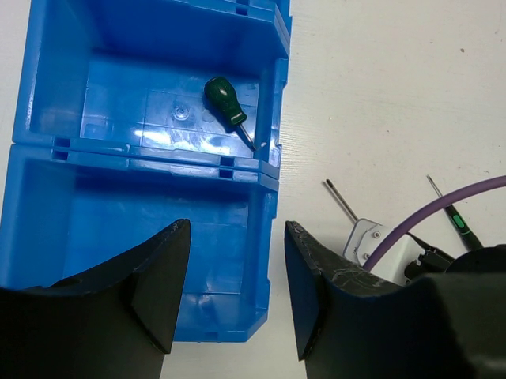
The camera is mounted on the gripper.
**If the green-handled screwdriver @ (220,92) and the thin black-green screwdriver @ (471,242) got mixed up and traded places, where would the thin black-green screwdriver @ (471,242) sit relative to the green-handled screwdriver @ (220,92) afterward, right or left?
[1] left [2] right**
1

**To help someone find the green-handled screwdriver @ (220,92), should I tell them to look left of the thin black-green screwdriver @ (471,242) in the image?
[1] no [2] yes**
2

